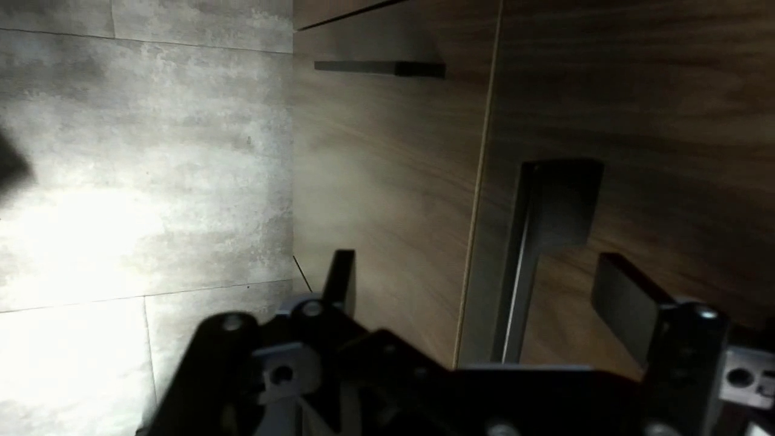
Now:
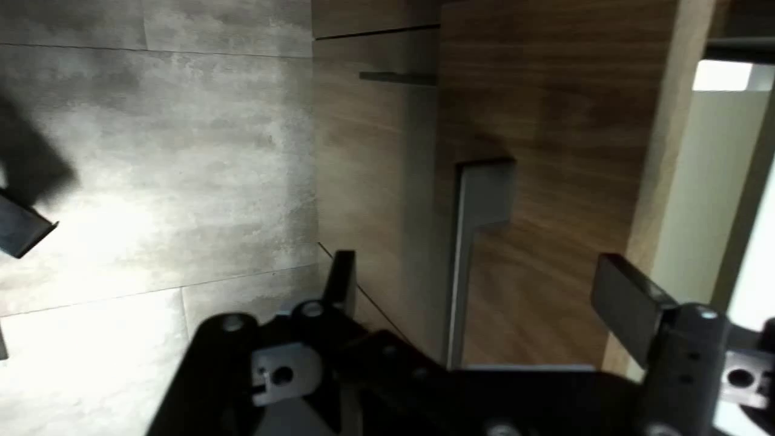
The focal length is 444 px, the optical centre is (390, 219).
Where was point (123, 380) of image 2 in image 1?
[78, 393]
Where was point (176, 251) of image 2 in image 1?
[140, 257]
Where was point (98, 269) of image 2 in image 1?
[54, 272]
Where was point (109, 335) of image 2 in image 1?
[63, 343]
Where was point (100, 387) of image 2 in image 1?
[52, 399]
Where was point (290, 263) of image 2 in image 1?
[267, 276]
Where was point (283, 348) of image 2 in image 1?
on the gripper
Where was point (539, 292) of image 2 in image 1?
hidden
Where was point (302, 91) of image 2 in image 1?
[286, 90]
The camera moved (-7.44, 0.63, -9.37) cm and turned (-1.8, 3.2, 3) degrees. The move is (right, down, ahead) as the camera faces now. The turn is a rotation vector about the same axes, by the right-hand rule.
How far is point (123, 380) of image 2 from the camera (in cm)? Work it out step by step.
Same point in image 1: (78, 393)
Lens distortion: small
With the camera's turn undone = (78, 393) rotated by (1.8, -3.2, -3) degrees = (53, 401)
Shift in x = 53 − 123 = -70 px
Pixels from centre = 53 − 390 = -337 px
Depth = (focal length × move right − pixels from centre × move ahead) / shift = (444 × (-7.44) − (-337) × (-9.37)) / (-70) = (-3303.36 − 3157.69) / (-70) = -6461.05 / (-70) = 92.3 cm
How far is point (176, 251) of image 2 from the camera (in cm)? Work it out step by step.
Same point in image 1: (140, 257)
Lens distortion: small
With the camera's turn undone = (140, 257) rotated by (1.8, -3.2, -3) degrees = (109, 258)
Shift in x = 109 − 176 = -67 px
Pixels from centre = 109 − 390 = -281 px
Depth = (focal length × move right − pixels from centre × move ahead) / shift = (444 × (-7.44) − (-281) × (-9.37)) / (-67) = (-3303.36 − 2632.97) / (-67) = -5936.33 / (-67) = 88.6 cm
